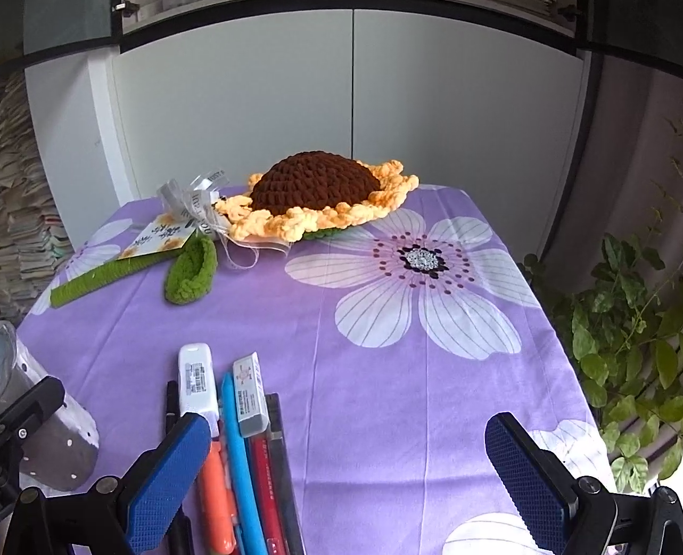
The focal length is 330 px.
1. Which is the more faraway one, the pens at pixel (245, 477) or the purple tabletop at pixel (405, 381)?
The purple tabletop.
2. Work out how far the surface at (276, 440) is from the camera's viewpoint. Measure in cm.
Approx. 16.9 cm.
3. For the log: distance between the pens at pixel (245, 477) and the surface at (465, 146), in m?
Approx. 0.717 m.
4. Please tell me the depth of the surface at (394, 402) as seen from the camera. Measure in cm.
Approx. 20.0 cm.
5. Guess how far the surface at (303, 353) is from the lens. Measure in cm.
Approx. 23.4 cm.
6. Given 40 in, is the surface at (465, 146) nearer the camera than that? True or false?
True.
